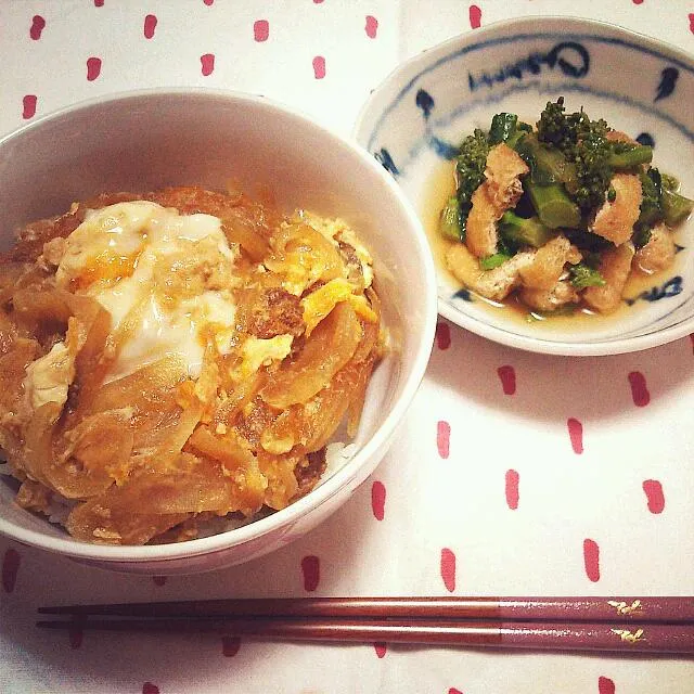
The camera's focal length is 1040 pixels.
Q1. Looking at the fried tofu strip at (493, 198), how wide is it?
a: 15 mm
b: 29 mm
c: 57 mm
d: 112 mm
A1. a

Q2. Looking at the blue and white patterned dish at (524, 89), how wide is it?
a: 268 mm
b: 68 mm
c: 135 mm
A2. c

Q3. Looking at the cooked egg white at (154, 281), how wide is it?
a: 105 mm
b: 52 mm
c: 13 mm
d: 25 mm
A3. b

Q4. Which is further into the scene, the cooked egg white at (154, 281) or the fried tofu strip at (493, 198)?
a: the cooked egg white
b: the fried tofu strip
A4. b

Q5. Compute the depth of the blue and white patterned dish at (524, 89) in camera coordinates.
a: 390 mm
b: 189 mm
A5. a

Q6. Please, the length of the fried tofu strip at (493, 198)?
a: 38 mm
b: 18 mm
c: 84 mm
A6. a

